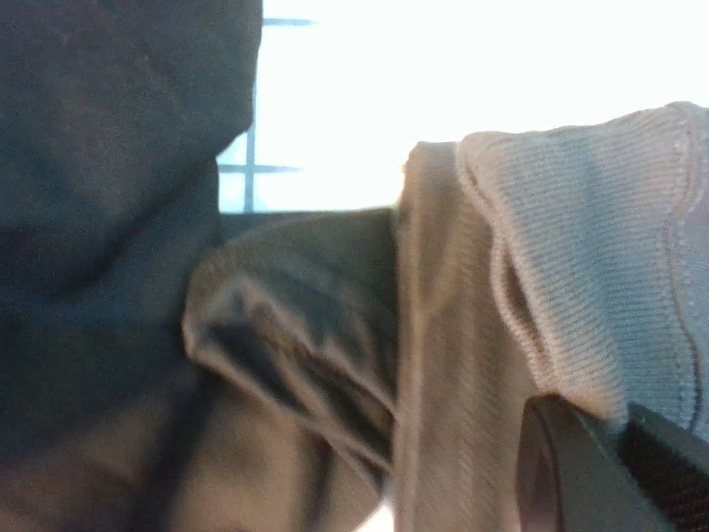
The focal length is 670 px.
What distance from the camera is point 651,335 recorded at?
122 millimetres

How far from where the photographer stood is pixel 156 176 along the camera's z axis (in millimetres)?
161

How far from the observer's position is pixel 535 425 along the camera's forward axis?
11.2 cm

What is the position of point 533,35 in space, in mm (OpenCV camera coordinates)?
(43, -55, 162)

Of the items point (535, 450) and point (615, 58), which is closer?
point (535, 450)

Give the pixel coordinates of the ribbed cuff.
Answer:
(599,259)

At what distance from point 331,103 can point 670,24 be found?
83 millimetres

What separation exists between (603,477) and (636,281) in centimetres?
4.6

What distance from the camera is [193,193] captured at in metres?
0.168

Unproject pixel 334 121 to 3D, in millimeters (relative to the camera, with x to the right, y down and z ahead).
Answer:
(-5, -35, 164)

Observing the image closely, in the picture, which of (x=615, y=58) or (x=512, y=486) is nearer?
(x=512, y=486)

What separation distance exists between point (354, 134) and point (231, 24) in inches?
1.64

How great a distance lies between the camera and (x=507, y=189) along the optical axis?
112 mm

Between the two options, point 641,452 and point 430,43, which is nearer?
point 641,452

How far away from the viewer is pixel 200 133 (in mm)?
163

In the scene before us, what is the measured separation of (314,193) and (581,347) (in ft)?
0.256

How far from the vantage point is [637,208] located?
4.92 inches

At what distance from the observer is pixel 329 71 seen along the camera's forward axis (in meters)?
0.163
